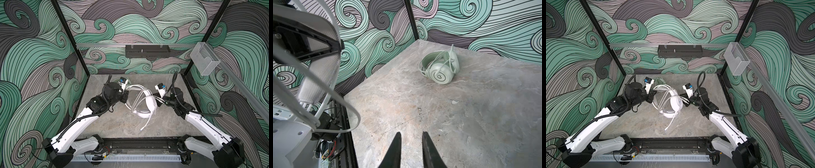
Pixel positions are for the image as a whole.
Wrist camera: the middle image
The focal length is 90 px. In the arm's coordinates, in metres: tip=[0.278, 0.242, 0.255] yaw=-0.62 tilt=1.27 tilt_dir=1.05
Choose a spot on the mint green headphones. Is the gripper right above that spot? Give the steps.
Mint green headphones: pixel (441, 72)
Where the gripper would land: (436, 167)
Gap right in the picture ≈ 0.080 m
Gap up in the picture ≈ 0.266 m
Picture right, in the arm's axes = (cos(yaw), sin(yaw)) = (cos(-0.62), sin(-0.62)) = (0.814, -0.581)
Picture up, in the arm's axes = (-sin(yaw), cos(yaw)) = (0.581, 0.814)
Move = gap right × picture right + gap up × picture up = 0.080 × (0.814, -0.581) + 0.266 × (0.581, 0.814) = (0.220, 0.170) m
Goal = tip + move = (0.278, 0.242) + (0.220, 0.170) = (0.498, 0.412) m
Distance to move = √(0.220² + 0.170²) = 0.278 m
Lined up (within 0.02 m)? 0.278 ≥ 0.02, so no
